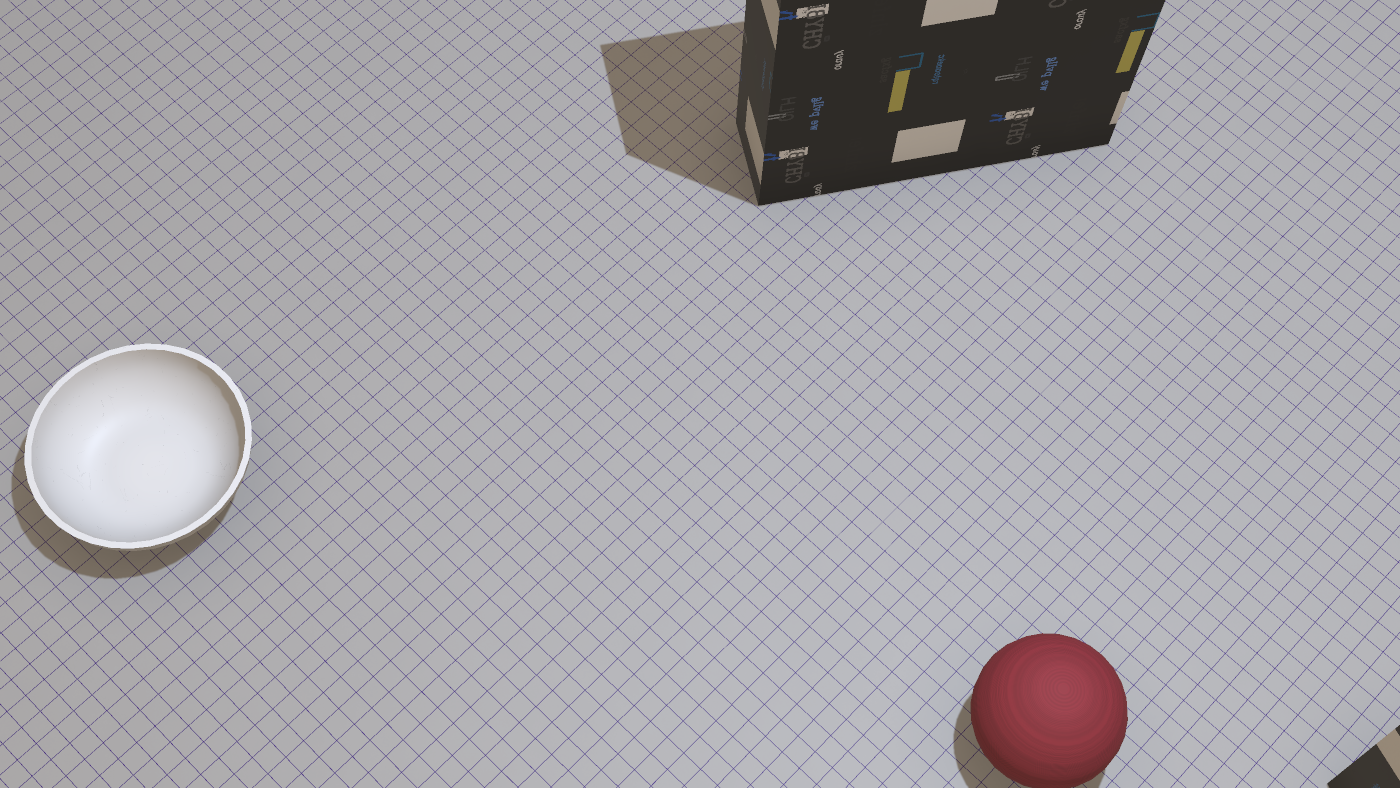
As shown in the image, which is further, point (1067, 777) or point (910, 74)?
point (910, 74)

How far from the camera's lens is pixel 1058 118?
39.67 inches

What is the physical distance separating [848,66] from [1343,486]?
0.314 meters

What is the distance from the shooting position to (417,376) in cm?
97.4

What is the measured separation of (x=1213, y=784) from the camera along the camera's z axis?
89.9 cm

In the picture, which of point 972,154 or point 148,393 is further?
point 972,154

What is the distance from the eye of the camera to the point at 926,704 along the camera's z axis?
91.1 centimetres

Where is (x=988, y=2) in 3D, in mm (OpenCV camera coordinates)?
(130, -176, 901)

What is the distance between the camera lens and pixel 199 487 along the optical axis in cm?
94.2

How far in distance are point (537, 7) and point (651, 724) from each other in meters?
0.398

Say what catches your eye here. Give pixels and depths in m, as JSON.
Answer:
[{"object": "ball", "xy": [1049, 711], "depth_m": 0.843}]

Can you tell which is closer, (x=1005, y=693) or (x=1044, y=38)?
(x=1005, y=693)

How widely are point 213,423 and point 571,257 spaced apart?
0.194 m

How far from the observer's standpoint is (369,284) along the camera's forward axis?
99.5 cm

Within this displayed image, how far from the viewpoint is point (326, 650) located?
2.997 feet

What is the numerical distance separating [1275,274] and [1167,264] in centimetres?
5.5

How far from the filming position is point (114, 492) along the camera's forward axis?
939 mm

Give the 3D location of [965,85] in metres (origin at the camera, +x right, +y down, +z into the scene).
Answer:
(0.127, -0.148, 0.960)
